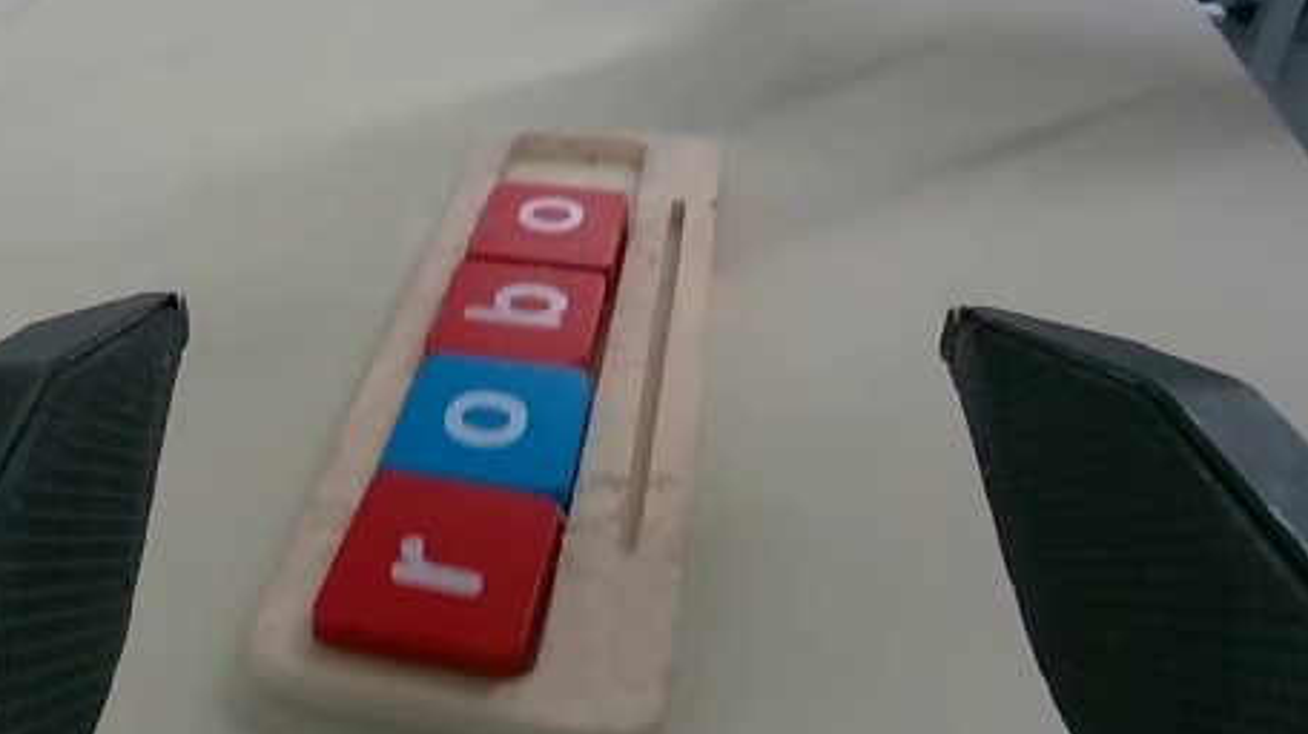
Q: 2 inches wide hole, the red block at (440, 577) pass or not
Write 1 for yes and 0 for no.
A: 1
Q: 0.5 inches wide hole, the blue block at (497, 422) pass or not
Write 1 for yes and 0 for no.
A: 0
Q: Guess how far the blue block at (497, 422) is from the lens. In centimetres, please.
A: The depth is 18.3 centimetres.
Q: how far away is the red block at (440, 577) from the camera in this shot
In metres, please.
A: Maybe 0.156 metres.
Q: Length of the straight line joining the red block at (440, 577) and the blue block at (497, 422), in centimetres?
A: Close to 3.3 centimetres.
